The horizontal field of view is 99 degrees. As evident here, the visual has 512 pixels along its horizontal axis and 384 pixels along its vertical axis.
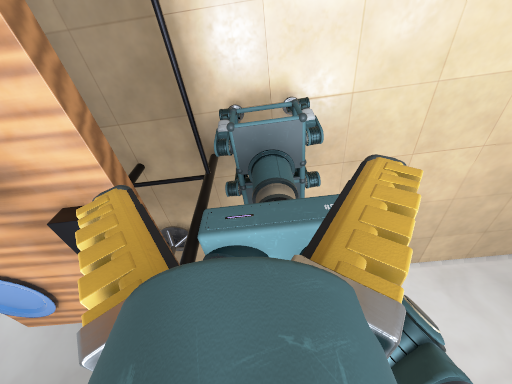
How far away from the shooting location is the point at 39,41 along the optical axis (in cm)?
29.4

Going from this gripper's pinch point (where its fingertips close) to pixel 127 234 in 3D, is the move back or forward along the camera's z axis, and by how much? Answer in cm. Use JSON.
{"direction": "back", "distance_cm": 3.7}

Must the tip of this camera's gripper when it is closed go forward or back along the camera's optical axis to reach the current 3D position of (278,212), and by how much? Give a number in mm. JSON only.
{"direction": "forward", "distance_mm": 390}

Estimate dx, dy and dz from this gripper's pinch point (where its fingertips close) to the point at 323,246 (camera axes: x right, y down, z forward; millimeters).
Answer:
(25, 16, -51)

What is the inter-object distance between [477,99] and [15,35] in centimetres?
186.6

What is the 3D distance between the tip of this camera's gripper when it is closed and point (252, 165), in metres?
0.787

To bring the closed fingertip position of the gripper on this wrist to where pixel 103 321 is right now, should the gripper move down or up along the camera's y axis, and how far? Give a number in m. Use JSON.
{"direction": "down", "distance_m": 0.031}

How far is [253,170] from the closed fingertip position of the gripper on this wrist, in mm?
762

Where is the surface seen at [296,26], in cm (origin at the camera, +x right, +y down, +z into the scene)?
(18.9, -77.1, 102.8)

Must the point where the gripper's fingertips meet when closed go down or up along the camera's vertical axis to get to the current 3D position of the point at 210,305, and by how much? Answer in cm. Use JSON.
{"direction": "down", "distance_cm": 1.9}

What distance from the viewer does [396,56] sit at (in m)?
1.112

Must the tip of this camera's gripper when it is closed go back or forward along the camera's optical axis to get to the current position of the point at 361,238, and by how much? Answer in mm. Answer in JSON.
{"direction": "back", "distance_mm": 52}

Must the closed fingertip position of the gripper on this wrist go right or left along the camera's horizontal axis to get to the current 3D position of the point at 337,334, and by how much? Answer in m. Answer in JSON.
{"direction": "right", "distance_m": 0.019}

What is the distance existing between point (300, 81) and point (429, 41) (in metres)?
0.635

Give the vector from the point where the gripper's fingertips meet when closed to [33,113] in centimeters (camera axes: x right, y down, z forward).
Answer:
(-31.9, -11.5, 20.2)

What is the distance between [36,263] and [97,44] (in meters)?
1.041

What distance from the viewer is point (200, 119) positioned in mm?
1286

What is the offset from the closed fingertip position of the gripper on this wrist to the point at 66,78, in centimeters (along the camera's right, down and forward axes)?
(-27.8, -17.1, 21.1)

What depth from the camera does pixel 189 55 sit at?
42.88 inches

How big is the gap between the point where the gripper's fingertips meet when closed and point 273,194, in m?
0.573
